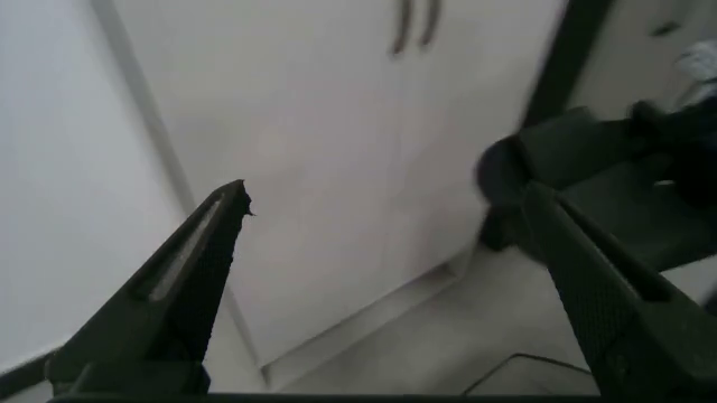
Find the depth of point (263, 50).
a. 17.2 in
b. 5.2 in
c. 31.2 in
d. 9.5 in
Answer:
d
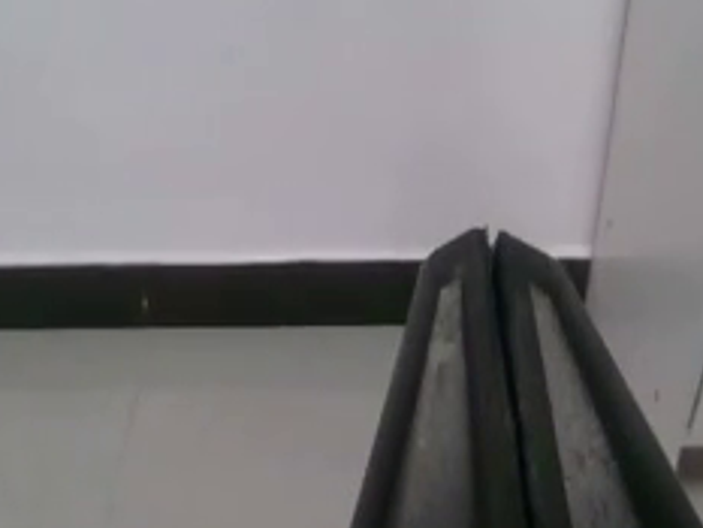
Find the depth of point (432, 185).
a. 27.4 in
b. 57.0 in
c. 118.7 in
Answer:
a
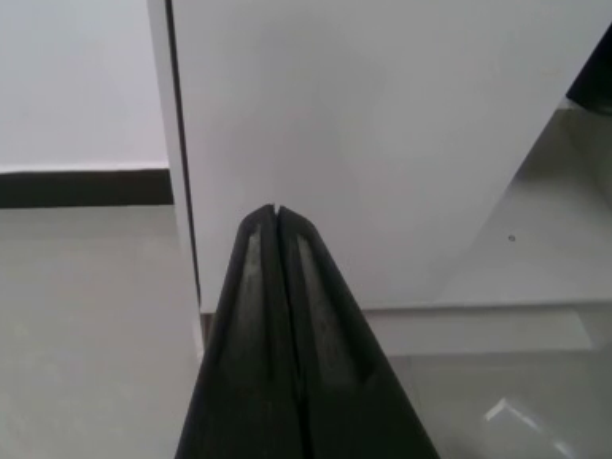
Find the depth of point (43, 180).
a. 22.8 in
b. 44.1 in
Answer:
a
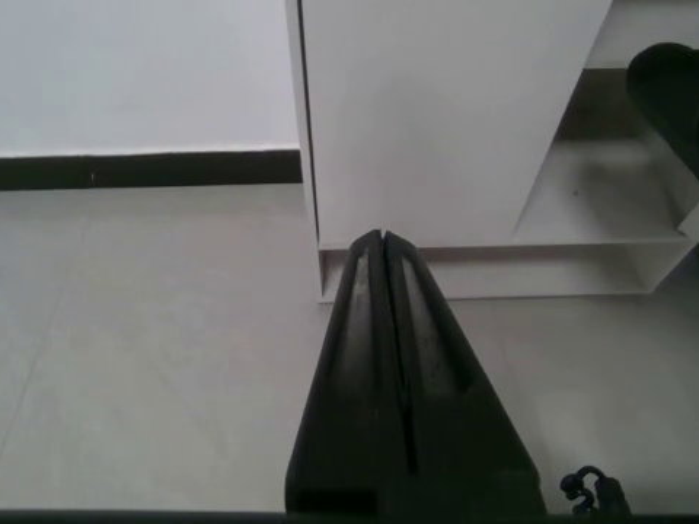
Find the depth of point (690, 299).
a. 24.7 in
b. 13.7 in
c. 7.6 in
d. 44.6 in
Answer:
a
